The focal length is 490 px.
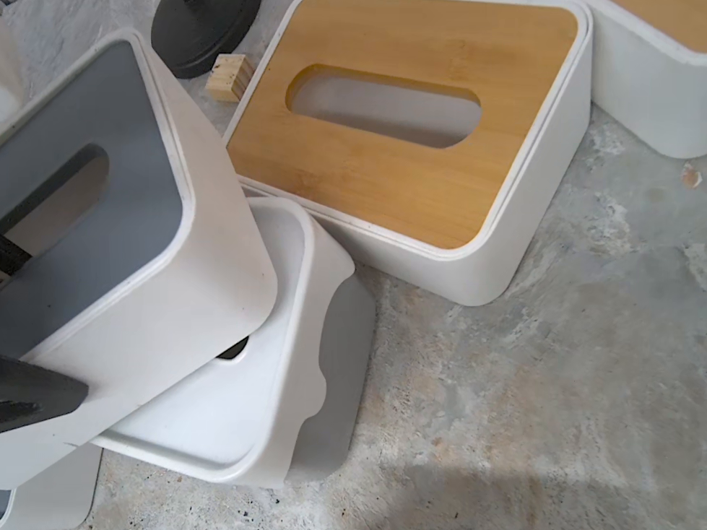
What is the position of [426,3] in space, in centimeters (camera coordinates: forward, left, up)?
(28.2, -3.7, 12.5)

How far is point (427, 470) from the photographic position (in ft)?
0.805

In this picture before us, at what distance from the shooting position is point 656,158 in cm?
26.1

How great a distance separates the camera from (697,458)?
20.3 cm

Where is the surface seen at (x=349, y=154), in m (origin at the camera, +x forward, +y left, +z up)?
(0.268, 0.003, 0.051)

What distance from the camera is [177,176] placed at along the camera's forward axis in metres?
0.173

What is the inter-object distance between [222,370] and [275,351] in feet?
0.096

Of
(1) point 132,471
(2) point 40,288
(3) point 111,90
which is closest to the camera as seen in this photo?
(2) point 40,288

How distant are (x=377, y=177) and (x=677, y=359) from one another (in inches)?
6.29

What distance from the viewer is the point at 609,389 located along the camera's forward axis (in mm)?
227

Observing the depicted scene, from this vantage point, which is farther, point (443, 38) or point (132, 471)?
point (132, 471)

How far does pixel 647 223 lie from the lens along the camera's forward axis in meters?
0.250

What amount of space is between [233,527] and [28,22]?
2.185 ft

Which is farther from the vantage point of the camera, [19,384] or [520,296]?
[520,296]

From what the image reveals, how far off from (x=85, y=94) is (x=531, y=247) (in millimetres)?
224

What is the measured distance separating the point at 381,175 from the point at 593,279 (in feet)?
0.382

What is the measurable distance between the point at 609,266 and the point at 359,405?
0.146 metres

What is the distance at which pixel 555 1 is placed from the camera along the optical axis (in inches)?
9.79

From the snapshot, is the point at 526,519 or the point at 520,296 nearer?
the point at 526,519

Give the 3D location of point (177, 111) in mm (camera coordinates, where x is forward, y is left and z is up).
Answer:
(196, 69, 53)

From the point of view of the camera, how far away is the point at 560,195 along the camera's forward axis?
0.274m

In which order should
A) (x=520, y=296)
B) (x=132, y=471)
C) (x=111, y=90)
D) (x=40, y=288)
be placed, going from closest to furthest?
(x=40, y=288), (x=111, y=90), (x=520, y=296), (x=132, y=471)

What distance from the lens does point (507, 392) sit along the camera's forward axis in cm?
24.5
